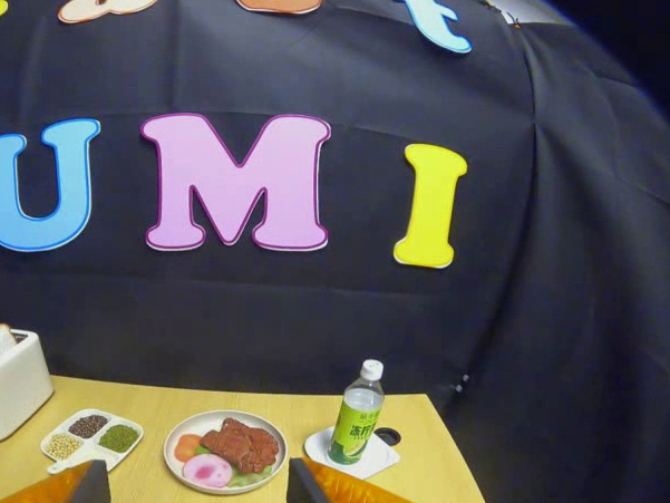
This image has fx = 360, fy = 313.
Work out how far pixel [52, 272] is from the green bottle at [359, 417]. Report lengths in cm. Not visible? Then just say "None". Approx. 68.4 centimetres
what depth is the round plate at
Report lengths in cm. Not visible? Then just say "None". Approx. 39.9 centimetres
Point to a white coaster, then give the depth in cm. Not visible? Then just say "None". [376, 463], 49.2 centimetres
